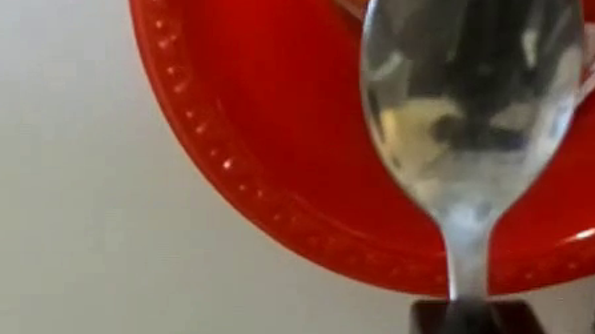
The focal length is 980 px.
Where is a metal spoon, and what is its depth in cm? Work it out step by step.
Pixel: (471, 25)
Endpoints: (361, 81), (577, 104)
Size in pixels = √((577 - 361)² + (104 - 81)²) = 217 px
Real size ≈ 3.8 cm
Distance from the camera = focal length × real size / size in pixels = 980 × 3.8 / 217 = 17.2 cm
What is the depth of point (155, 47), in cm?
21.6
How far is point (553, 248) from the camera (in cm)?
22.9
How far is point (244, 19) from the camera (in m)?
0.228
